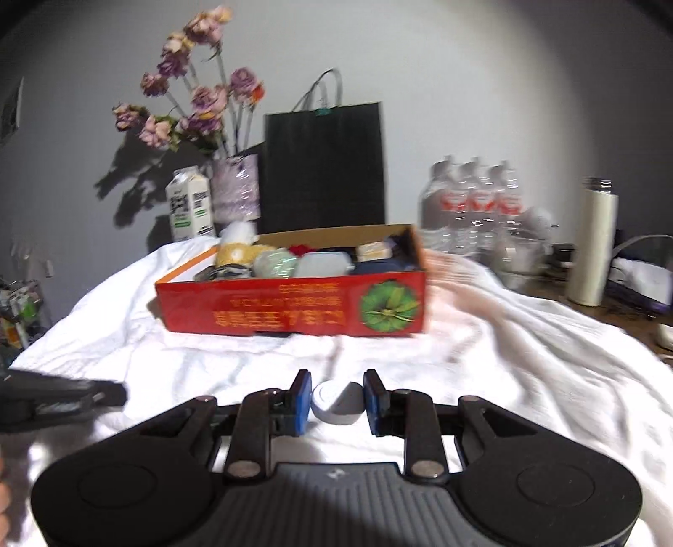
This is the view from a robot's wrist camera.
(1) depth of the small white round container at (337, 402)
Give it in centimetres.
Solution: 12.6 centimetres.
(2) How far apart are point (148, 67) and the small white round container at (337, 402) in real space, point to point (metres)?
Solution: 1.089 metres.
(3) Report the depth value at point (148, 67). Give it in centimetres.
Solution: 62.3 centimetres.
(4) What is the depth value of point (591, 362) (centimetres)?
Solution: 20.4 centimetres.
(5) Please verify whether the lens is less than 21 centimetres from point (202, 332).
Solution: No.
